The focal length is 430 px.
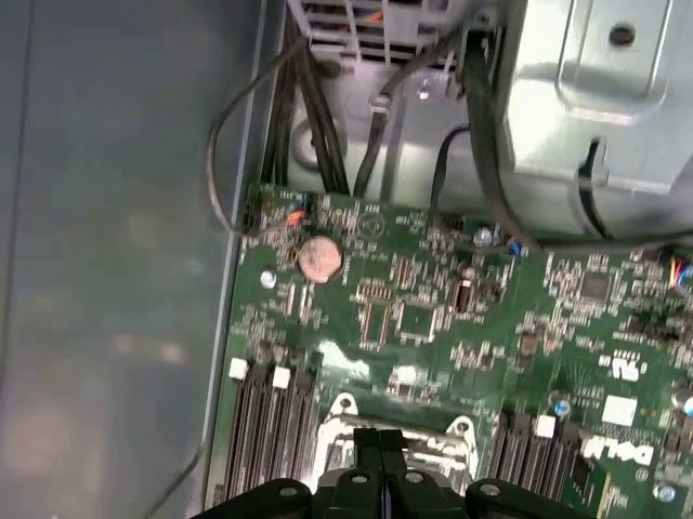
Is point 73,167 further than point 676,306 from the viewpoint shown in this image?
No

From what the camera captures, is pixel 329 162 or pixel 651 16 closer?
pixel 651 16

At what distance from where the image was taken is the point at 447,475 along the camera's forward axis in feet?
0.639

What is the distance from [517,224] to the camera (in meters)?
0.146

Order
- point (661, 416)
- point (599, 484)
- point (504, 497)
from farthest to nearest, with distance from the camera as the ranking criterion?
point (661, 416)
point (599, 484)
point (504, 497)

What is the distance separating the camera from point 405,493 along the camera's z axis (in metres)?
0.097

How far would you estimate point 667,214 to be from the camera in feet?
0.636

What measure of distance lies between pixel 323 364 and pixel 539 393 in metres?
0.100

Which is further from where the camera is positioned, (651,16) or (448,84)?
(448,84)

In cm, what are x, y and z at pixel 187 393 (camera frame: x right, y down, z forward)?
(-6.7, 5.4, 18.3)

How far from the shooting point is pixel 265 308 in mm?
207

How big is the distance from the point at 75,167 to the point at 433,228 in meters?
0.141

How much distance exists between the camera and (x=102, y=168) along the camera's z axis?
10.7 centimetres

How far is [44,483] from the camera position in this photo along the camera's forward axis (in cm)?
10.6

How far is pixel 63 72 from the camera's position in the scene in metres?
0.090

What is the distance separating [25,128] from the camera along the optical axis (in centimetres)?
8.3

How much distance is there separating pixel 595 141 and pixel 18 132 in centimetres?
12.9

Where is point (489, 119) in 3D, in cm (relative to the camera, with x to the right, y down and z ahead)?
(4.0, -4.0, 11.7)

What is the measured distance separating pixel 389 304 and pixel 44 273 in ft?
0.450

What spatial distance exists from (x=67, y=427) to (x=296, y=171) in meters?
0.147

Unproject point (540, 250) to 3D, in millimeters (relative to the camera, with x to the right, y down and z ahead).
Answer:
(80, -6, 175)

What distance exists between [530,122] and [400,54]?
0.095 meters

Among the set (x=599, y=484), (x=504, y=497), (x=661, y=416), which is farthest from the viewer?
(x=661, y=416)
